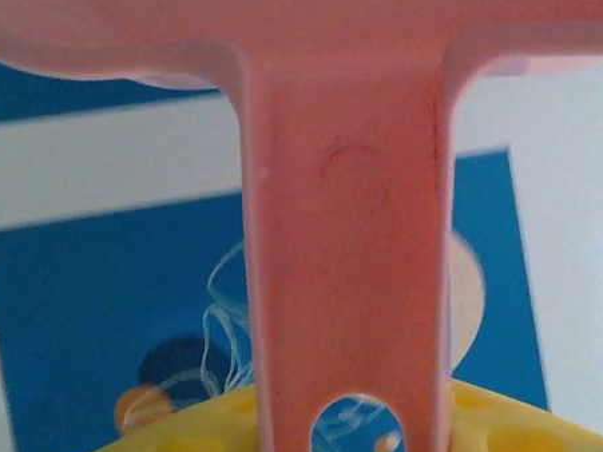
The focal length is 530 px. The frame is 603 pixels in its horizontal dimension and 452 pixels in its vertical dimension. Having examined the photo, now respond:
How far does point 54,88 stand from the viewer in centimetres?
59.8

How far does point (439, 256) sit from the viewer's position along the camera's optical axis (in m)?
0.07

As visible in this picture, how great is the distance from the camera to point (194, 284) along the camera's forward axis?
0.62m

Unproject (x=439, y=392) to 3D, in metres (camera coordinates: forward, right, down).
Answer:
(0.072, 0.019, 0.023)

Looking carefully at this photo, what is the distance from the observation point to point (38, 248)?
59.8 centimetres

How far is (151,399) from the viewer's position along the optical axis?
24.05 inches

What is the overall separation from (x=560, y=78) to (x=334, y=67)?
0.68 meters

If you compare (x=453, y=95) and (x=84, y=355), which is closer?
(x=453, y=95)

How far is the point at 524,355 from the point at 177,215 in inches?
18.02

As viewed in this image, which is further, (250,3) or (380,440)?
(380,440)

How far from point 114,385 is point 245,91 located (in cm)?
60.8

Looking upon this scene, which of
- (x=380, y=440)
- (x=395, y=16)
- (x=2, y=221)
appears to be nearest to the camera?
(x=395, y=16)

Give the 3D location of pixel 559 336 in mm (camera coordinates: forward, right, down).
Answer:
(648, 330, 141)

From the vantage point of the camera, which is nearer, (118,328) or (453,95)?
(453,95)

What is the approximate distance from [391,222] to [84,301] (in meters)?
0.59

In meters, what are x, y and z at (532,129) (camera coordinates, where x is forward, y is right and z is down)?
(0.638, 0.293, -0.123)

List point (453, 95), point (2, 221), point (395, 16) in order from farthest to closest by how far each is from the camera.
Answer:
point (2, 221) → point (395, 16) → point (453, 95)

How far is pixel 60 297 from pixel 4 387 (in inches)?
4.29

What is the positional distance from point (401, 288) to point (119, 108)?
0.59 meters

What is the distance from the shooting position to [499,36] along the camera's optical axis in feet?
0.20

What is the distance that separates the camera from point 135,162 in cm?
60.9

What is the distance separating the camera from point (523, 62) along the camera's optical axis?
0.06m

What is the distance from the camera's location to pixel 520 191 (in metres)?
0.64
